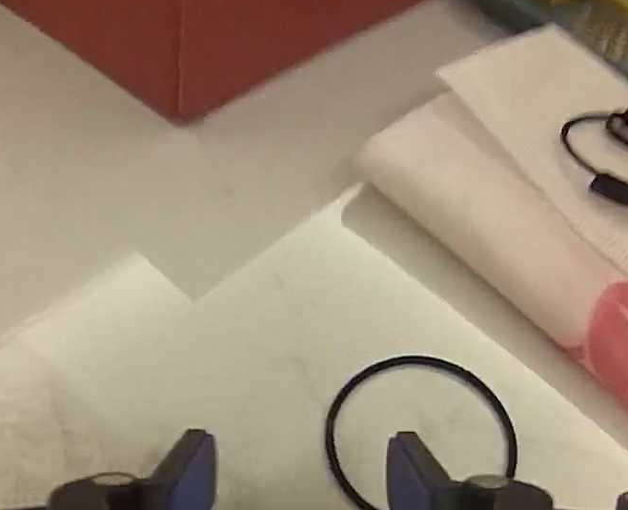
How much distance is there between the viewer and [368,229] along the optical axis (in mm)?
237

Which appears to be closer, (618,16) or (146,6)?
(146,6)

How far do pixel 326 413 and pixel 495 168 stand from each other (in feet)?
0.335

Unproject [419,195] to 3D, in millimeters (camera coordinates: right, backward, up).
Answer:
(34, -230, 19)

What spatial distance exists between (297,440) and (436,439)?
39 mm

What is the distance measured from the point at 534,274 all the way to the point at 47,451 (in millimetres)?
151

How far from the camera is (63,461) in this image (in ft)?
0.568

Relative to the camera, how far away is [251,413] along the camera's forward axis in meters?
0.189

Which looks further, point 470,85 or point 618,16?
point 618,16

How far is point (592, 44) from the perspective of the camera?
0.328 metres

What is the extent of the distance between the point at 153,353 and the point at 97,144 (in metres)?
0.094

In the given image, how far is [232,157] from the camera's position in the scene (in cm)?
25.5

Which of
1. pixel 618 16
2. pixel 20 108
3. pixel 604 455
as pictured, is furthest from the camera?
pixel 618 16

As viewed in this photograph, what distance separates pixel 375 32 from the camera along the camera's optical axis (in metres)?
0.321

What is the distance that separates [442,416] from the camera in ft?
0.639

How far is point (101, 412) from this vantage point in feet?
0.605

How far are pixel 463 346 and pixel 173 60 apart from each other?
138 mm

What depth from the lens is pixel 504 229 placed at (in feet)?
0.723

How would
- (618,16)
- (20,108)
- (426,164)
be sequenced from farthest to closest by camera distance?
1. (618,16)
2. (20,108)
3. (426,164)

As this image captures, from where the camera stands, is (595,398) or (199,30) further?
(199,30)

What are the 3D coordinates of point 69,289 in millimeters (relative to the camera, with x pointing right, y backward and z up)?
(-75, -210, -10)

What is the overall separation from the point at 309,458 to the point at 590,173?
0.473 feet

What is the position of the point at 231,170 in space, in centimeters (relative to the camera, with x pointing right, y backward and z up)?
(-2.9, -25.0, 3.0)
